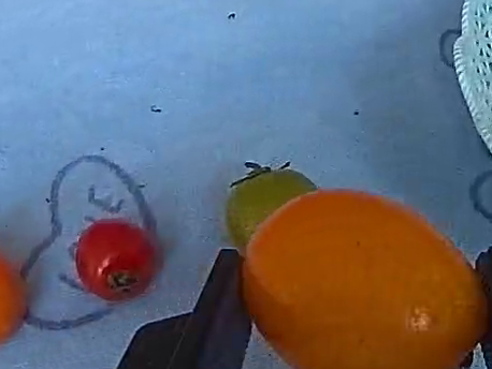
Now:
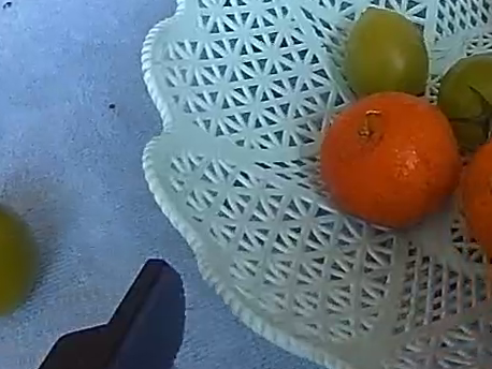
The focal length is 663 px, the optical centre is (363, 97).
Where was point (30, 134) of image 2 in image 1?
[283, 127]
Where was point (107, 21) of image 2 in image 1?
[336, 44]
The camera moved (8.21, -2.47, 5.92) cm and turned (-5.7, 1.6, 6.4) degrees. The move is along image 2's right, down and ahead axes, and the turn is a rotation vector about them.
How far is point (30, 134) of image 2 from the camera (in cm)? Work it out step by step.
Match in image 1: (283, 127)
Lens distortion: too large to triangulate
Depth by eye ≈ 22.5 cm
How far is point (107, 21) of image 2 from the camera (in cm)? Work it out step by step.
Match in image 1: (336, 44)
Lens distortion: too large to triangulate
Depth by eye ≈ 26.8 cm
